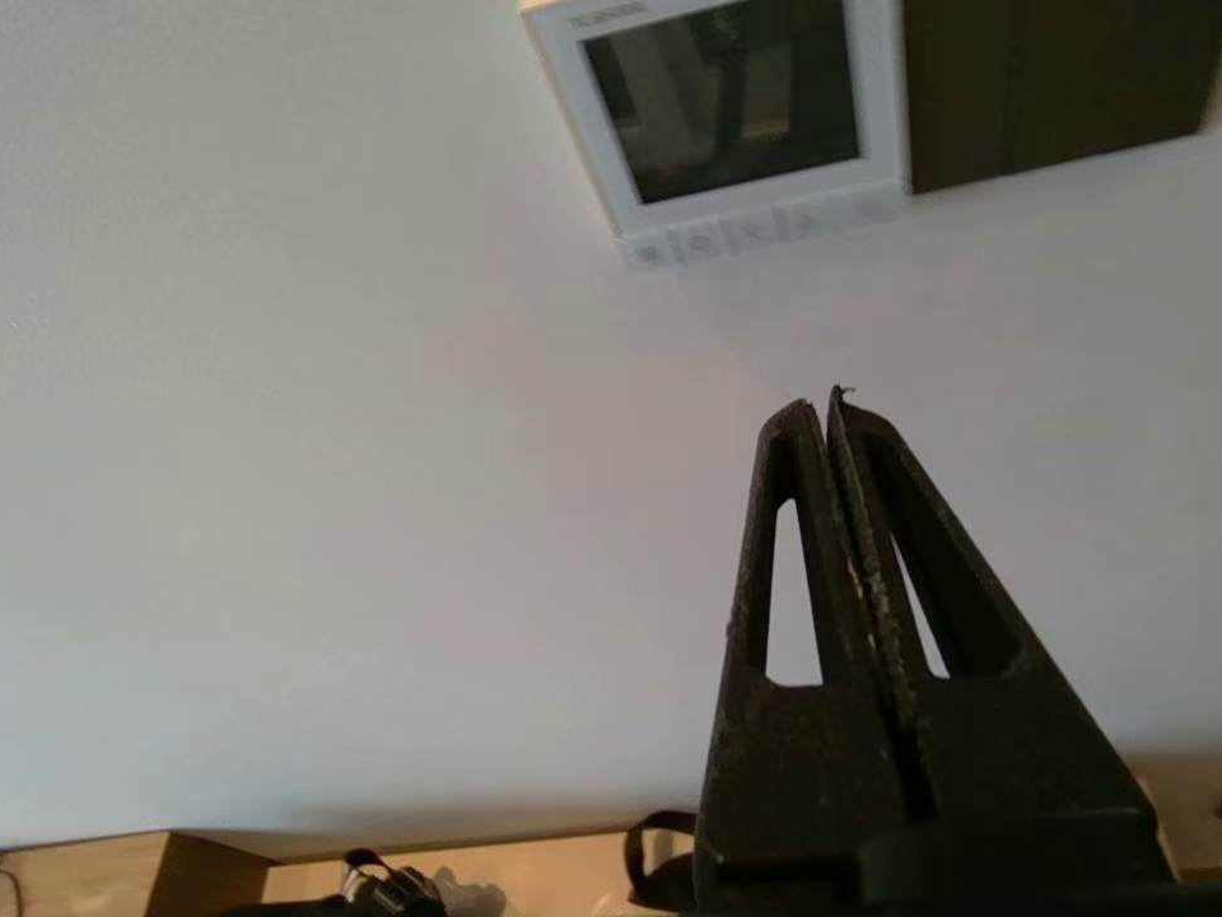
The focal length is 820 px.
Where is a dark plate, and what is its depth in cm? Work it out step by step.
Location: (1053, 78)
Endpoints: (908, 96), (1211, 96)
Size in pixels = 1211 - 908 = 303 px
Actual size ≈ 9.2 cm
Depth = focal length · actual size / size in pixels = 820 · 9.2 / 303 = 24.9 cm
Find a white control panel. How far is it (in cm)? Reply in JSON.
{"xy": [728, 116], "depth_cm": 24.2}
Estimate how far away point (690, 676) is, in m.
0.524
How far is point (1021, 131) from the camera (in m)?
0.251
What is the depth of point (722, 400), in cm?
33.4
